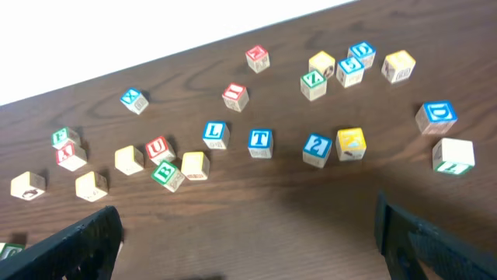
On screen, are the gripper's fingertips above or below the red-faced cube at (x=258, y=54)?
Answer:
below
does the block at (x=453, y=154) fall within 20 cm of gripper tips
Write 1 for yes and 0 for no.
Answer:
0
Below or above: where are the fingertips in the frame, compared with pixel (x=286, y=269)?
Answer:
above
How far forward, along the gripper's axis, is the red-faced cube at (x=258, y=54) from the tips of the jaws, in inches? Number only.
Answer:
15.2
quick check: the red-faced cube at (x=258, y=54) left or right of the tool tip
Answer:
right
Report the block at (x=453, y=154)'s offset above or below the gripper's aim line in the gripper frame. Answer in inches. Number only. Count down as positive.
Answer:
2.5
